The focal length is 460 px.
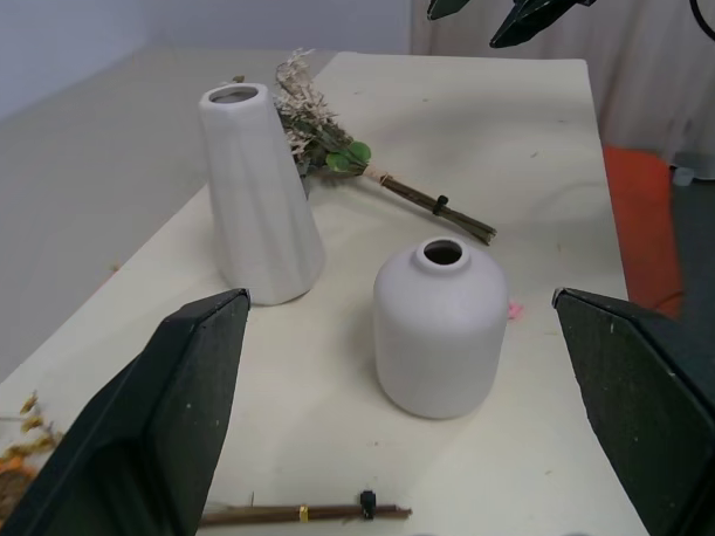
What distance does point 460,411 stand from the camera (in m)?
0.26

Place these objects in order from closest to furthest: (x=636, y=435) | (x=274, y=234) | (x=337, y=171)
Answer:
(x=636, y=435), (x=274, y=234), (x=337, y=171)

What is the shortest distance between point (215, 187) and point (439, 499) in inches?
8.49

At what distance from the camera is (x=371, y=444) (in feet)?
0.83

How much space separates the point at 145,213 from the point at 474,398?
349 mm

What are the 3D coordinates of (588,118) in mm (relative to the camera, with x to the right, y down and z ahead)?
(267, -173, 531)

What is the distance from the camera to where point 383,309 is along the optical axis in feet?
0.74

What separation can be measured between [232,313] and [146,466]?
1.38 inches

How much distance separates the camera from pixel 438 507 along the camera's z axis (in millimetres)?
227

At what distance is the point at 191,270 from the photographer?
0.37 meters

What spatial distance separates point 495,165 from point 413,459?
31.4 cm

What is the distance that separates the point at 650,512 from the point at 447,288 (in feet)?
0.48

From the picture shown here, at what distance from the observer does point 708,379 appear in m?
0.06

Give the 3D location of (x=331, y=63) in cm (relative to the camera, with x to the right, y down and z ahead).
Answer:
(-4.0, -32.2, 72.5)

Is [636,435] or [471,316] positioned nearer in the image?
[636,435]

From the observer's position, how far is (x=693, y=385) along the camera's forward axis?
0.06 meters

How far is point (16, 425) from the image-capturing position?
27.5 cm

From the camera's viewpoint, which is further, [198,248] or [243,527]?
[198,248]

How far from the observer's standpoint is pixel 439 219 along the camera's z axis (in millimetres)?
399

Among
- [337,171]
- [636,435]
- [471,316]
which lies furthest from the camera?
[337,171]

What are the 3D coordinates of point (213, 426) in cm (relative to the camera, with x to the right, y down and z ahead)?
(-2.5, 2.7, 7.9)

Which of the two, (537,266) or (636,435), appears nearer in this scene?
(636,435)

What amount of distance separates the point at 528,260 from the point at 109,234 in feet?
1.19
